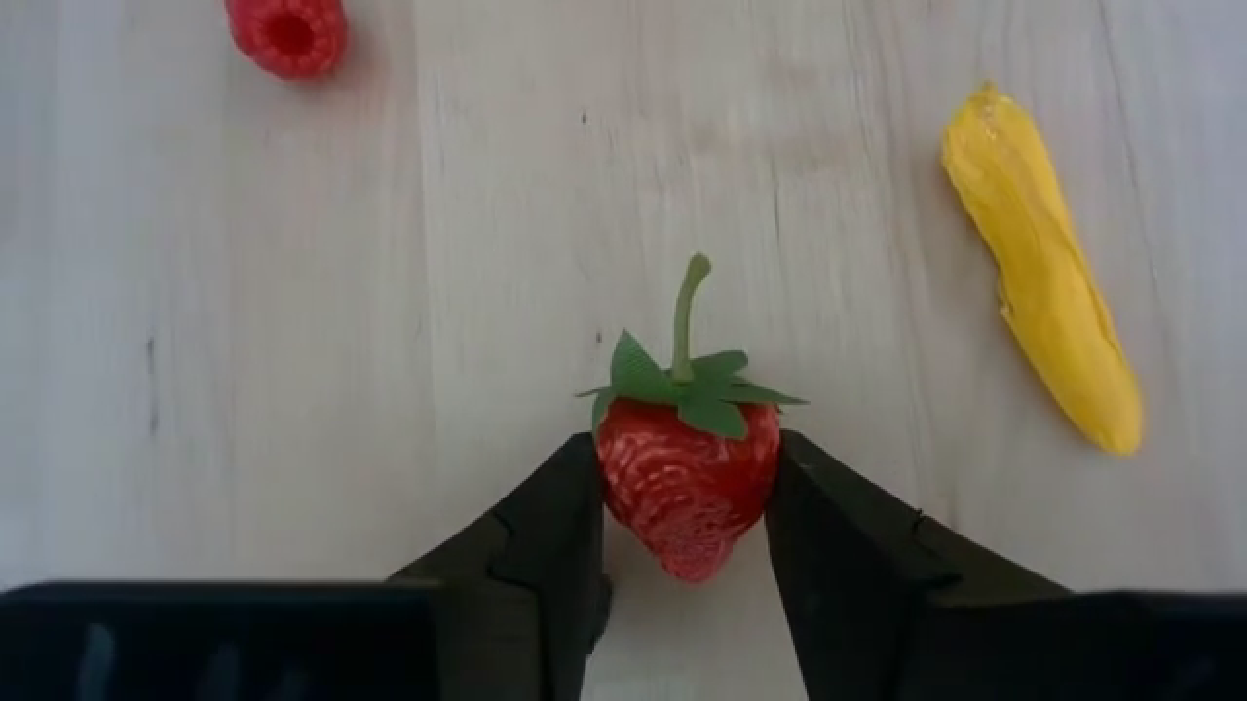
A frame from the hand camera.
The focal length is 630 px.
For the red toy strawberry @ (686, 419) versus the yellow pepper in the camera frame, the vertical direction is down.
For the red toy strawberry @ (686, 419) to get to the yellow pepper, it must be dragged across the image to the right.
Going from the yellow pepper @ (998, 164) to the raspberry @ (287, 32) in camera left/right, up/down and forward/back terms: 13.9 centimeters left, 3.3 centimeters up and 1.7 centimeters forward.
